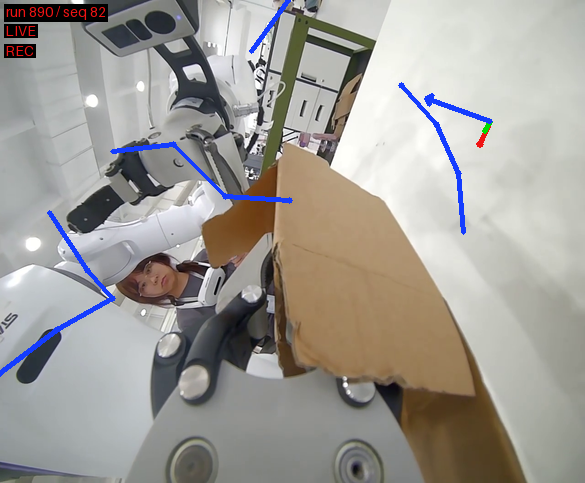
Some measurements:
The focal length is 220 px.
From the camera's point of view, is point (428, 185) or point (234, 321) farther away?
point (428, 185)
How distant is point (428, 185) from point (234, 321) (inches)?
10.9 inches
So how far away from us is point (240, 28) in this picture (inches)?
207.8 inches
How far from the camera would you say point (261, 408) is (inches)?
2.1 inches
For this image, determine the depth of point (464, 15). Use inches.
8.5 inches
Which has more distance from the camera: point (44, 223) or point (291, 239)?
point (44, 223)
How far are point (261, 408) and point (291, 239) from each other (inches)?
1.9 inches
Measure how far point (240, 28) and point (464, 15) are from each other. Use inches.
282.3 inches
